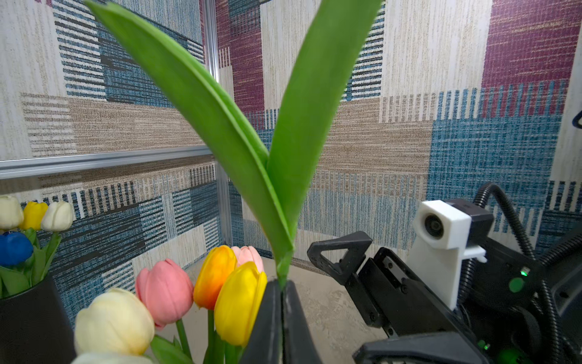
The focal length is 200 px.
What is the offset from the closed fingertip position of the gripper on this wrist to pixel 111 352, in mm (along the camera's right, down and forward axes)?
(-93, 41, 20)

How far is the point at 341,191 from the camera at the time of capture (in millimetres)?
636

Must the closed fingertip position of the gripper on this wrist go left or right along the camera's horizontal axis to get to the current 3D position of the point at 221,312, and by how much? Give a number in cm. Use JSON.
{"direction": "left", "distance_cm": 3.5}

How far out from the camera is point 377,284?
227 millimetres

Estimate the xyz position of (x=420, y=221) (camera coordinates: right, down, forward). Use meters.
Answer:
(0.129, 0.039, 0.187)

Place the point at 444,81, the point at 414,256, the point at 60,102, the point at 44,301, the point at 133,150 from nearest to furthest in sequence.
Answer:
the point at 414,256 → the point at 44,301 → the point at 60,102 → the point at 444,81 → the point at 133,150

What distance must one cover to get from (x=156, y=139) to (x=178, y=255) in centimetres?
37.3

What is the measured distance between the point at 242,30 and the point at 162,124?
39.8 cm

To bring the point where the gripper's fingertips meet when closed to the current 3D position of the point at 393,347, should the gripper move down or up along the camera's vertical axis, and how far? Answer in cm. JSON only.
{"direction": "down", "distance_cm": 5.6}

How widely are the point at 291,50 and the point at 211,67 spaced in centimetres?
32.1

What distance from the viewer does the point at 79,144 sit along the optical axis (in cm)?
46.2

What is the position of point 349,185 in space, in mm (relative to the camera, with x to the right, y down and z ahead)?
(212, 27, 622)

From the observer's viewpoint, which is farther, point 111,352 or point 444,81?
point 444,81

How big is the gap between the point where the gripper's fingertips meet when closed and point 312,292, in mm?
557

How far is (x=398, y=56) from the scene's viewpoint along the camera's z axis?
50.7cm

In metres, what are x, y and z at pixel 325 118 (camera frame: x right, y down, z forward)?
(0.015, -0.018, 0.068)

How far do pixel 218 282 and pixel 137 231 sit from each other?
1.907 ft

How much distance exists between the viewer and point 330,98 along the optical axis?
66mm

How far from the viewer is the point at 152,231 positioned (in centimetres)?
62.7

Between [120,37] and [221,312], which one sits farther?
[221,312]

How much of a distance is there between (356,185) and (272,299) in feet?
1.910

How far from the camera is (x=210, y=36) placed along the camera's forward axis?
2.447 ft

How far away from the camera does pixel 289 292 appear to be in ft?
0.276

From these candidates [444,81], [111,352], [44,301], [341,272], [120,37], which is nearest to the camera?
[120,37]

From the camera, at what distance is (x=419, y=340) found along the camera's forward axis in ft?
0.461

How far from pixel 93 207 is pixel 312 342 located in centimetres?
63.4

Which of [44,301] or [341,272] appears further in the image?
[44,301]
